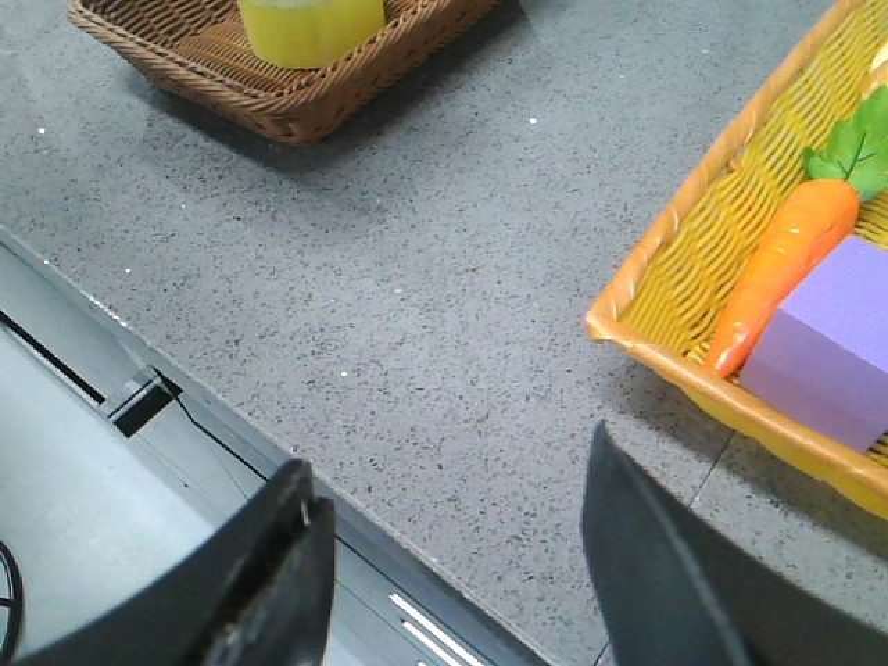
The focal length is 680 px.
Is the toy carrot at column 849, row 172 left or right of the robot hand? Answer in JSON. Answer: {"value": "right"}
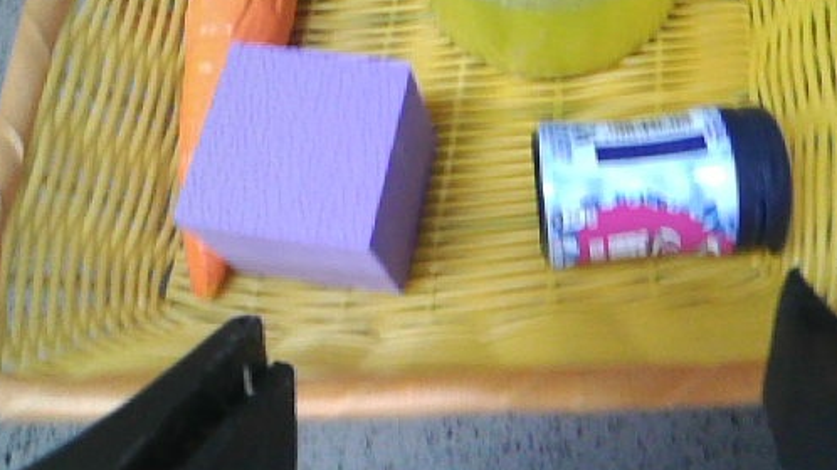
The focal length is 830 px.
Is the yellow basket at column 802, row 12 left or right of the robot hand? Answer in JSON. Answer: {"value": "right"}
